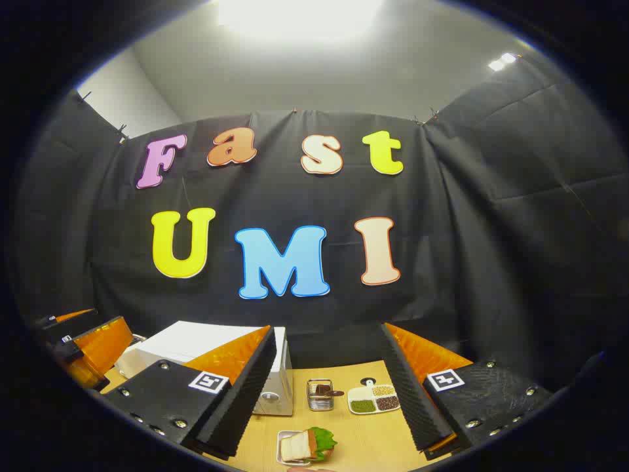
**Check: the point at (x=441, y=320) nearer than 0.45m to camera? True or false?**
False

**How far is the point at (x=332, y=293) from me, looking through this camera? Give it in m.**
Looks like 0.796m.

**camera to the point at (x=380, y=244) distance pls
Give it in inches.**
Roughly 33.2in from the viewpoint.

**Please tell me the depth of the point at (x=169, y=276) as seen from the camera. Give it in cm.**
69.6cm from the camera.

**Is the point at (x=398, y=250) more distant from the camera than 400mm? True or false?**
True

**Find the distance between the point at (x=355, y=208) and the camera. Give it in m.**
The camera is 0.860m from the point at (x=355, y=208).

